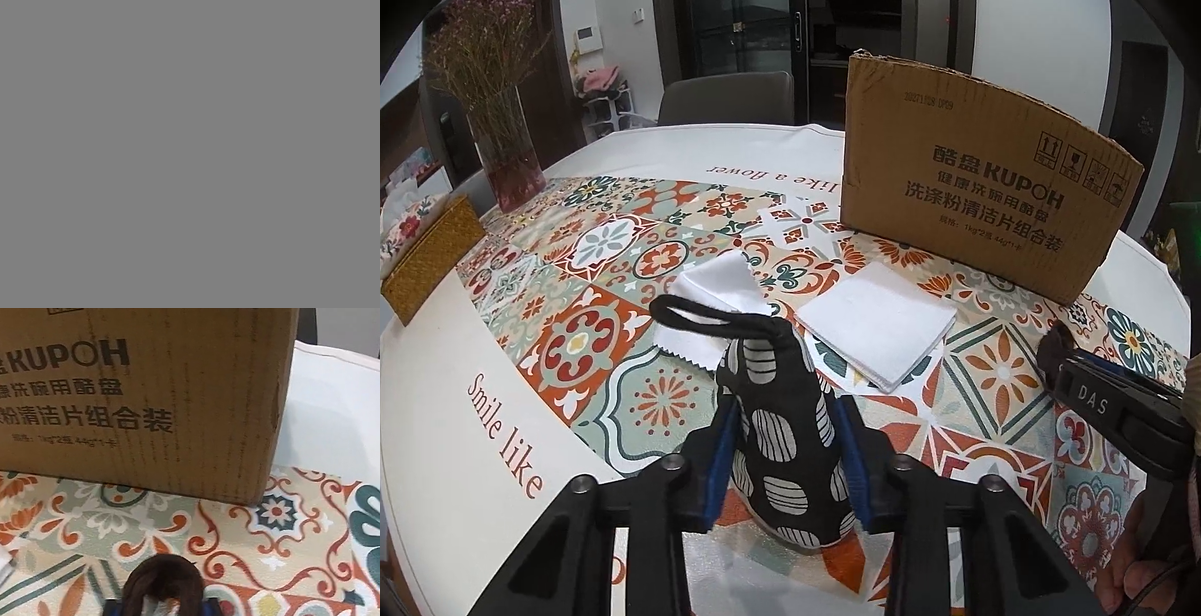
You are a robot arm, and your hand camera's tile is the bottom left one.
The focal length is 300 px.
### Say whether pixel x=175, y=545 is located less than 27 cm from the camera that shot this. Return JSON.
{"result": true}

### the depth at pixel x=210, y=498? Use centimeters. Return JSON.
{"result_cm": 17}

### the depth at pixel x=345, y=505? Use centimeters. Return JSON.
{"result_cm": 17}

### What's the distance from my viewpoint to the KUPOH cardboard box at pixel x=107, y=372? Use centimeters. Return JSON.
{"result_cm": 12}

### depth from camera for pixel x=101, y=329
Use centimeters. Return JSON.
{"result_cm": 11}

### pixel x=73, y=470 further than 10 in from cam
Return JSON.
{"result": false}

